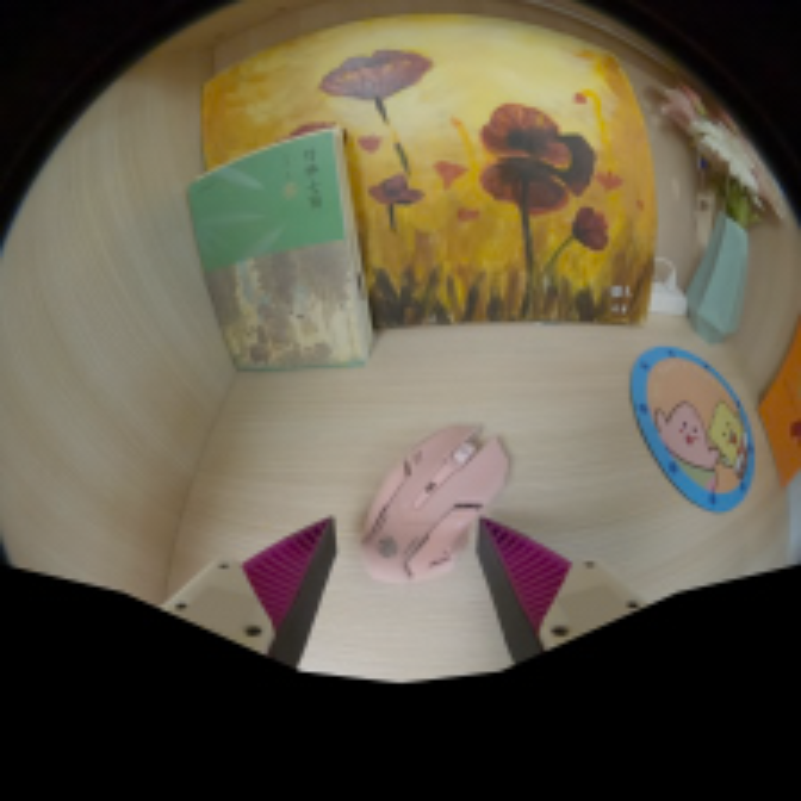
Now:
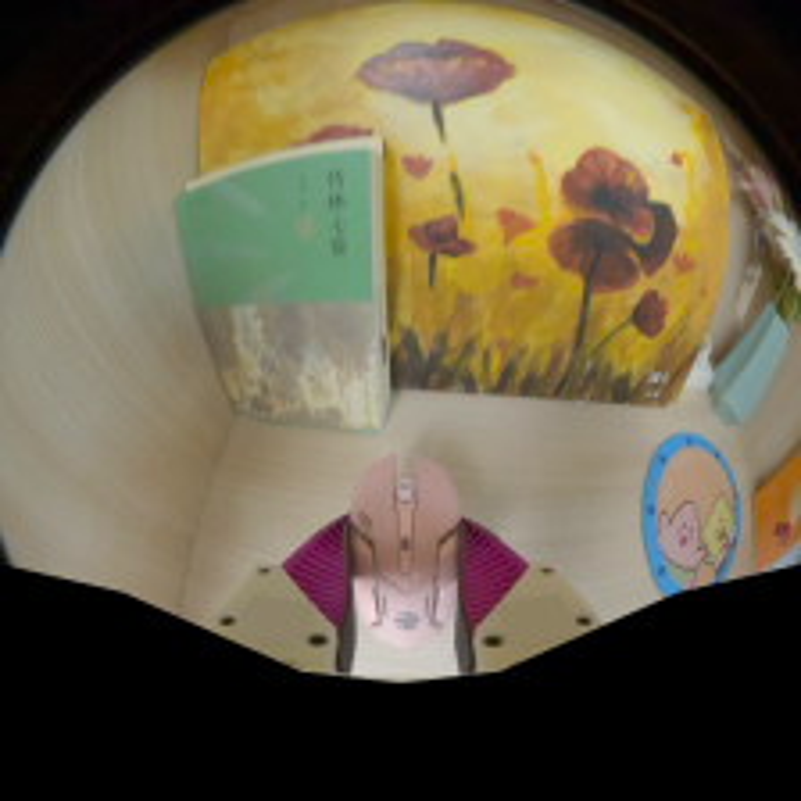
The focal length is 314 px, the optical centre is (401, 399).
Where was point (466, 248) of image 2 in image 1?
[416, 196]
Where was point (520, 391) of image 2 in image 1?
[488, 316]
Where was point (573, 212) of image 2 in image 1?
[495, 155]
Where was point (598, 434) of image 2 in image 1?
[571, 347]
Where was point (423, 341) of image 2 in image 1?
[394, 278]
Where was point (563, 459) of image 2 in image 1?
[538, 367]
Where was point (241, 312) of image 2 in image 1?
[241, 267]
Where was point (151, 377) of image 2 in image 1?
[165, 320]
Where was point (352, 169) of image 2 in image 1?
[320, 147]
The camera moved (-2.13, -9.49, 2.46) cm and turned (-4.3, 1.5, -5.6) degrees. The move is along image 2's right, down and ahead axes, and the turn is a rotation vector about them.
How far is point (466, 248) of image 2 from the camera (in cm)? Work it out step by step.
In image 1: (416, 196)
Lens distortion: too large to triangulate
Estimated depth ≈ 20.9 cm
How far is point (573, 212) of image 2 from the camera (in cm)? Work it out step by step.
In image 1: (495, 155)
Lens distortion: too large to triangulate
Estimated depth ≈ 17.1 cm
